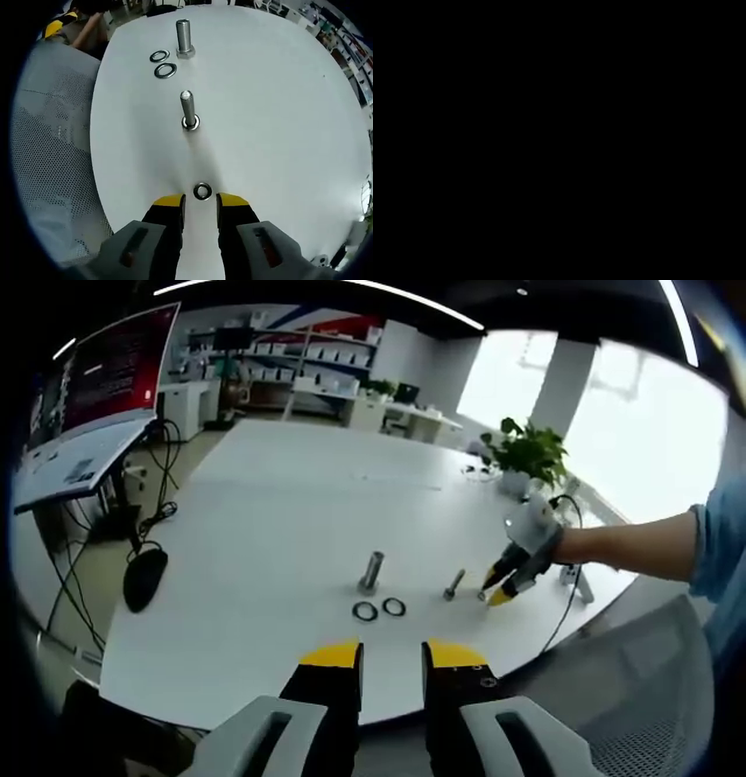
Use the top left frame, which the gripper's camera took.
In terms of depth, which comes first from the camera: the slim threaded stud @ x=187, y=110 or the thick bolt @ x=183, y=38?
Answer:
the slim threaded stud
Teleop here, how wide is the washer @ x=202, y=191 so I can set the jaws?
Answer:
2.1 cm
